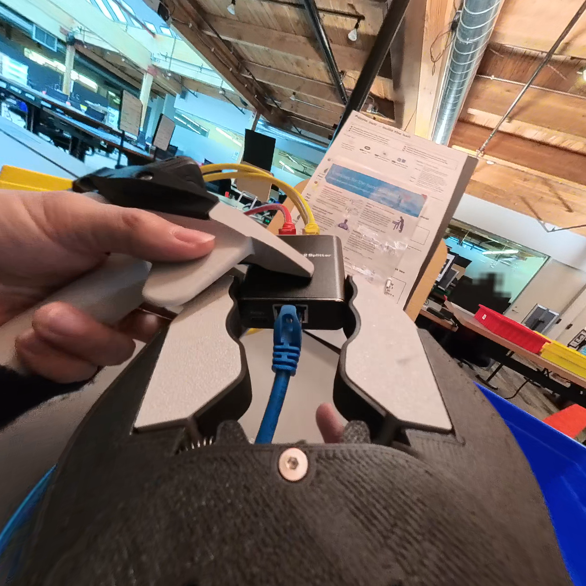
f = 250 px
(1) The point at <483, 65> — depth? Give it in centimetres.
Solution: Roughly 310.6 cm
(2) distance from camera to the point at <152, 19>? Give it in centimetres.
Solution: Roughly 389.6 cm
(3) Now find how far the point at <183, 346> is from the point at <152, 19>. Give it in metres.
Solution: Roughly 6.187 m
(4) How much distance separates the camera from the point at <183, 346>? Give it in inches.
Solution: Roughly 3.2 in
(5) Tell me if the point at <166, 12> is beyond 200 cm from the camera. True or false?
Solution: True
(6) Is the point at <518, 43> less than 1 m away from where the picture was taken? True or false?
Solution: False
